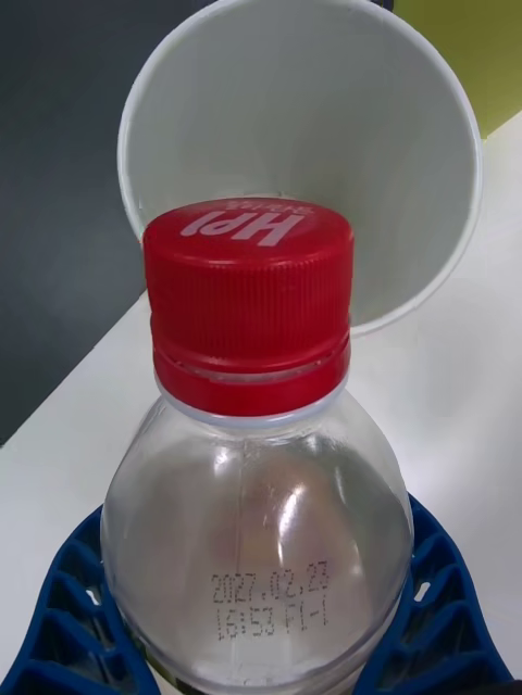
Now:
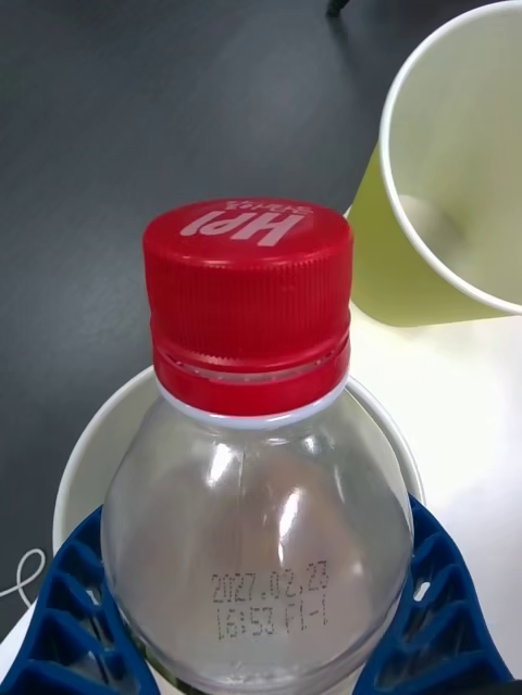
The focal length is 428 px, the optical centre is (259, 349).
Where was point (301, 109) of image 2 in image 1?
out of view
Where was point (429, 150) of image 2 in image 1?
out of view
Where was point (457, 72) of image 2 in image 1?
out of view
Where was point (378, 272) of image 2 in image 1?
[428, 27]
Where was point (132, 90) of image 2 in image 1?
out of view
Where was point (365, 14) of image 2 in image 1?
out of view
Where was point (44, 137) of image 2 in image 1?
out of view
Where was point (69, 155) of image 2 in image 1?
out of view
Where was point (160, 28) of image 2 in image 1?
out of view
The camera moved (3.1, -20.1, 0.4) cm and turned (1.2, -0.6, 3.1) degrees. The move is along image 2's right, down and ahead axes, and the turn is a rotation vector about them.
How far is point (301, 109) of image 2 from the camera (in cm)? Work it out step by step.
Same point in image 1: out of view, so can't triangulate
Depth by eye ≈ 54.0 cm
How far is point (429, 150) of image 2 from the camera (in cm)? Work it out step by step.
Same point in image 1: out of view, so can't triangulate
Depth by eye ≈ 40.3 cm
